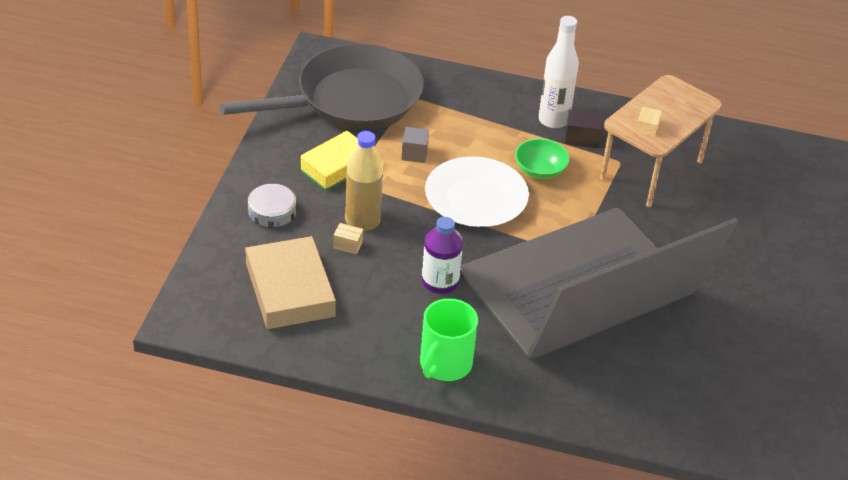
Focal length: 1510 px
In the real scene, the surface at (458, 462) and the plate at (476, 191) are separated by eighty-seven centimetres, point to point.
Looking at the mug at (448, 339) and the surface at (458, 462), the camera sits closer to the mug at (448, 339).
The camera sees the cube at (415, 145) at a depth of two hundred eighty centimetres.
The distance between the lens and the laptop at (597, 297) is two hundred forty centimetres.
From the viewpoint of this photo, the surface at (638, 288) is two hundred forty-six centimetres away.
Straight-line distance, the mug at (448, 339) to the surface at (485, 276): twenty-six centimetres.
